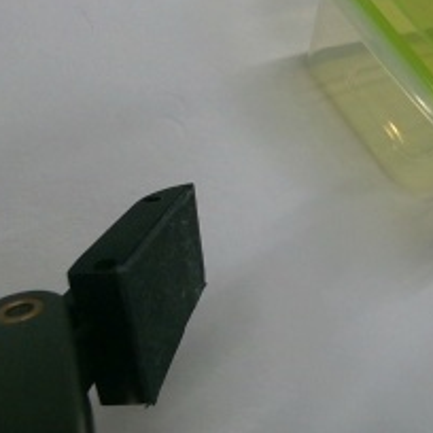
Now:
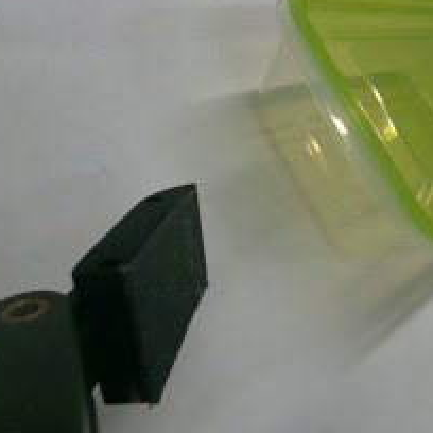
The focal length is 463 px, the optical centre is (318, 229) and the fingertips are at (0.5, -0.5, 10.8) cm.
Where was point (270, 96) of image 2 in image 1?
[320, 55]
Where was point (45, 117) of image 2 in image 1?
[128, 85]
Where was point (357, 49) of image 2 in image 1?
out of view
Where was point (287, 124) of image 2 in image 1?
[339, 77]
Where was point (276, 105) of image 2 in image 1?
[327, 62]
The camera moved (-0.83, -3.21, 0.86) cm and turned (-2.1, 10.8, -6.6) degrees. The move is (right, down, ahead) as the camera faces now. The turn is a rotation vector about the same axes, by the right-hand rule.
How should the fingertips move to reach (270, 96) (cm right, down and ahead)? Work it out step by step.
Same point in image 1: (320, 55)
Lens distortion: small
With the camera's turn undone = (320, 55) rotated by (2.1, -10.8, 6.6) degrees = (253, 29)
Parallax in y = 29 − 96 = -67 px
Pixels from centre = 29 − 229 = -200 px
Depth = (focal length × move down − pixels from centre × move ahead) ÷ parallax = (463 × (-3.21) − (-200) × 0.86) ÷ (-67) = (-1486.23 − (-172)) ÷ (-67) = -1314.23 ÷ (-67) = 19.6 cm
Right of the camera = (x − centre x) × depth ÷ focal length = (270 − 318) × 19.6 ÷ 463 = -2.0 cm
Down from the camera = (y − centre y) × depth ÷ focal length = (96 − 229) × 19.6 ÷ 463 = -5.6 cm
From the fingertips = (right, down, depth) − fingertips = (-2.0, -5.6, 19.6) − (0.5, -0.5, 10.8) = (-2.5, -5.1, 8.8) cm
Between the fingers? no
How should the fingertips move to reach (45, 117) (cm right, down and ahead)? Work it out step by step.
Same point in image 1: (128, 85)
Lens distortion: small
With the camera's turn undone = (128, 85) rotated by (2.1, -10.8, 6.6) degrees = (35, 22)
Parallax in y = 22 − 117 = -95 px
Pixels from centre = 22 − 229 = -207 px
Depth = (focal length × move down − pixels from centre × move ahead) ÷ parallax = (463 × (-3.21) − (-207) × 0.86) ÷ (-95) = (-1486.23 − (-178.02)) ÷ (-95) = -1308.21 ÷ (-95) = 13.8 cm
Right of the camera = (x − centre x) × depth ÷ focal length = (45 − 318) × 13.8 ÷ 463 = -8.1 cm
Down from the camera = (y − centre y) × depth ÷ focal length = (117 − 229) × 13.8 ÷ 463 = -3.3 cm
From the fingertips = (right, down, depth) − fingertips = (-8.1, -3.3, 13.8) − (0.5, -0.5, 10.8) = (-8.6, -2.8, 3.0) cm
Between the fingers? no
